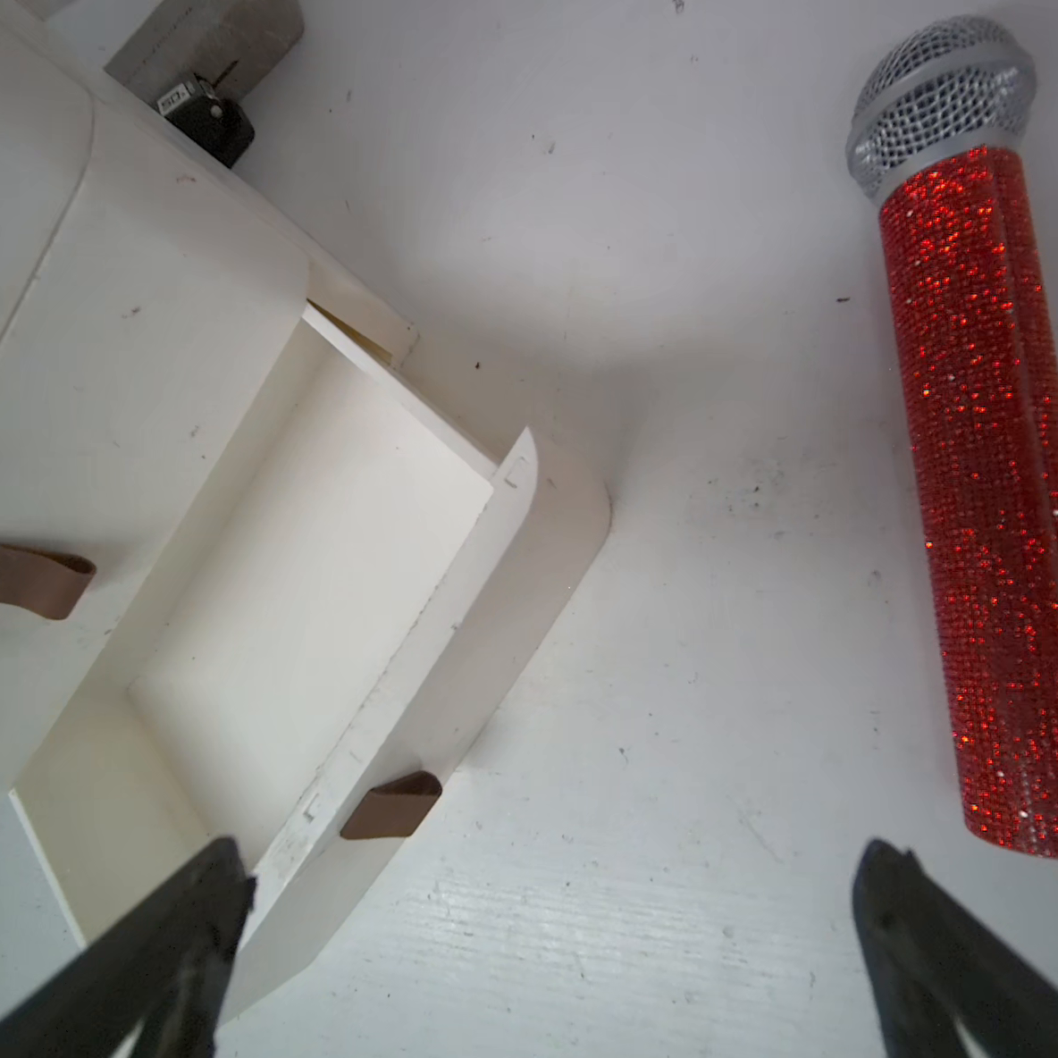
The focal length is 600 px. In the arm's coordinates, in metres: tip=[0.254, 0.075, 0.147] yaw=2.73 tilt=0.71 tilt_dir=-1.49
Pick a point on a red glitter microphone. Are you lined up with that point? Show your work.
Red glitter microphone: at (942, 105)
Spot straight below the gripper: (689, 734)
Offset right in the image: about 0.087 m
Offset up in the image: about 0.182 m
Image right, in the arm's axes = (cos(yaw), sin(yaw)) = (cos(2.73), sin(2.73)) = (-0.916, 0.400)
Image up, in the arm's axes = (-sin(yaw), cos(yaw)) = (-0.400, -0.916)
Move = offset right * image right + offset up * image up = 0.087 * (-0.916, 0.400) + 0.182 * (-0.400, -0.916) = (-0.152, -0.132) m
Target = tip + move = (0.254, 0.075) + (-0.152, -0.132) = (0.102, -0.057) m
Length of the move = sqrt((-0.152)^2 + (-0.132)^2) = 0.201 m
Lined up (within 0.02 m)? 0.201 >= 0.02, so no
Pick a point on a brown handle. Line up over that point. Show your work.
Brown handle: at (30, 578)
Spot straight below the gripper: (689, 734)
Offset right in the image: about -0.194 m
Offset up in the image: about 0.052 m
Image right, in the arm's axes = (cos(yaw), sin(yaw)) = (cos(2.73), sin(2.73)) = (-0.916, 0.400)
Image up, in the arm's axes = (-sin(yaw), cos(yaw)) = (-0.400, -0.916)
Move = offset right * image right + offset up * image up = -0.194 * (-0.916, 0.400) + 0.052 * (-0.400, -0.916) = (0.157, -0.125) m
Target = tip + move = (0.254, 0.075) + (0.157, -0.125) = (0.411, -0.050) m
Length of the move = sqrt(0.157^2 + (-0.125)^2) = 0.201 m
Lined up before moving (within 0.02 m)? 0.201 >= 0.02, so no
